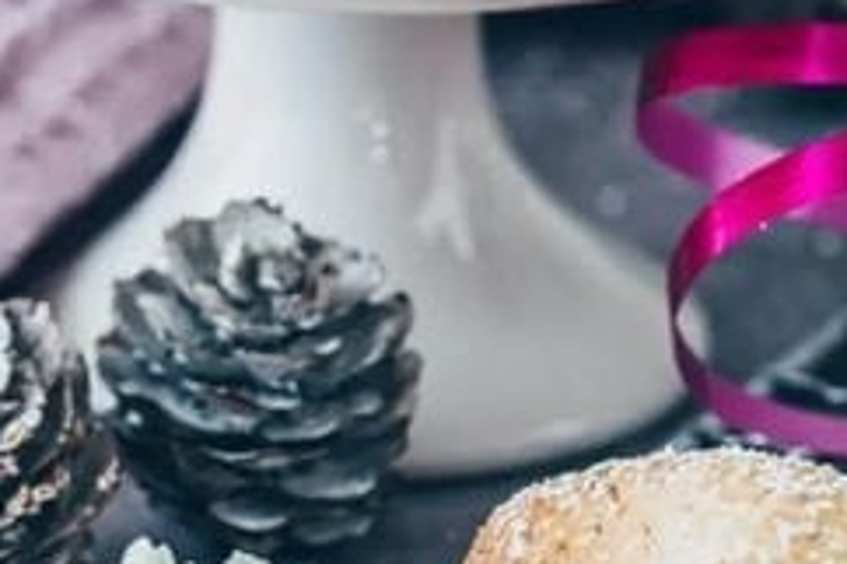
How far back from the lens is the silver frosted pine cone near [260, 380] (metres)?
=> The depth is 0.572m.
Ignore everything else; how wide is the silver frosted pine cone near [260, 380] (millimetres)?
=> Best guess: 31mm.
